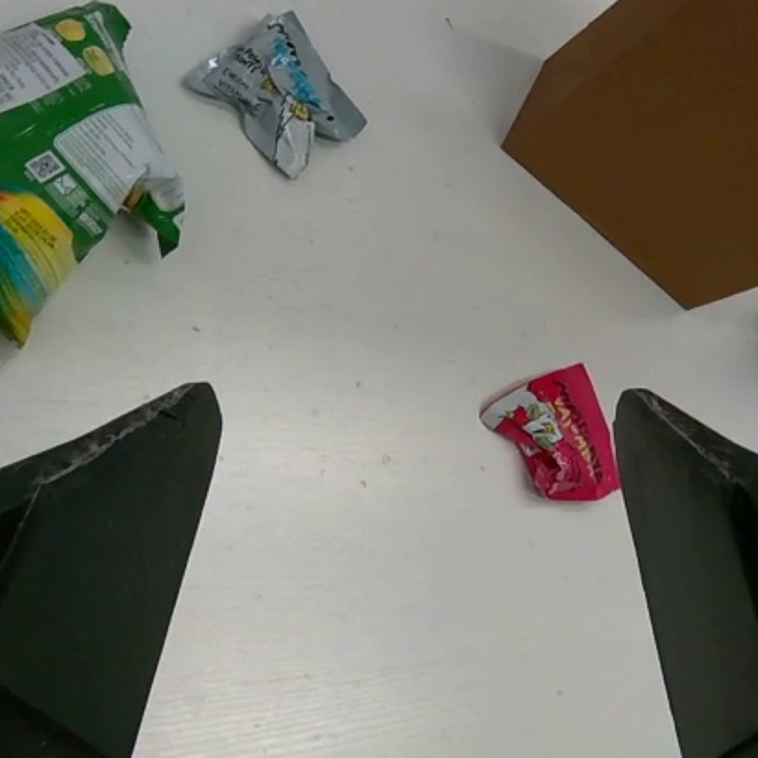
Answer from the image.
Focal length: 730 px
Tell me the gap between the fingertips and the silver packet at [278, 89].
That's about 329 mm.

I want to know the distance between the gripper fingertips and the green packet at [10, 148].
roughly 254 mm

